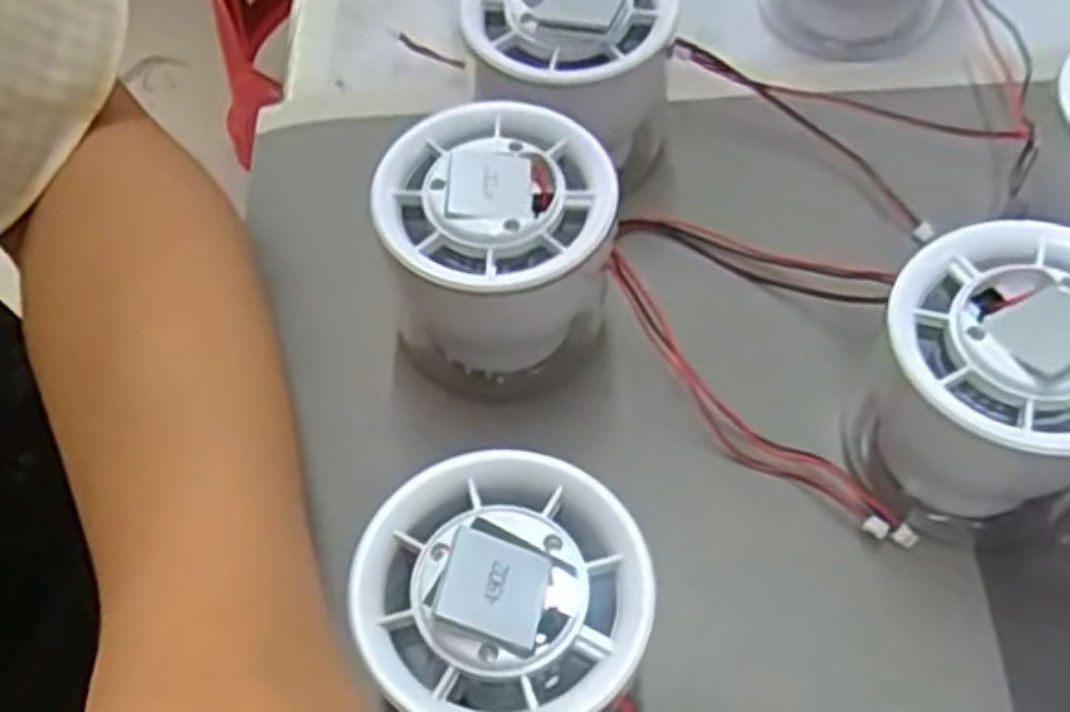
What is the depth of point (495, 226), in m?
0.238
